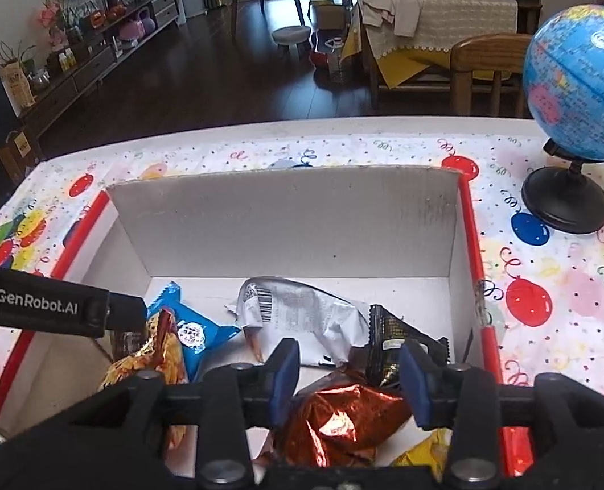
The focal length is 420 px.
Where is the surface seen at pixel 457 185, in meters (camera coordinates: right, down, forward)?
(0.104, -0.041, 0.270)

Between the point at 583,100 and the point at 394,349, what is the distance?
229 mm

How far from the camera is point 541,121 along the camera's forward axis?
1.006ft

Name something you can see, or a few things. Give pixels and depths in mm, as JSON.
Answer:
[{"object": "globe", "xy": [595, 82], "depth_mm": 237}]

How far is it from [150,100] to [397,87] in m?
1.65

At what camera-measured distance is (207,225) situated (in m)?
0.34

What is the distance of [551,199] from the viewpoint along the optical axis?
1.197ft

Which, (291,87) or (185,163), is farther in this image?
(291,87)

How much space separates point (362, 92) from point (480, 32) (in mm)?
767

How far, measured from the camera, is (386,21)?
1.64 meters

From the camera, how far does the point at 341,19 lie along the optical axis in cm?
277.6

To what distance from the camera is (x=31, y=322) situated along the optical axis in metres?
0.13

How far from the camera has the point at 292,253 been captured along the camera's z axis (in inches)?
13.52

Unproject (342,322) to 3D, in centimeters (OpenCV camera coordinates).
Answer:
(2.6, 5.1, 27.7)

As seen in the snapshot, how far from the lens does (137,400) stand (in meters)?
0.08

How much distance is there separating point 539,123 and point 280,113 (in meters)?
1.97

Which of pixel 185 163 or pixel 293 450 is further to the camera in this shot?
pixel 185 163

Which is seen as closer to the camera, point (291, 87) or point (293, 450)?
point (293, 450)
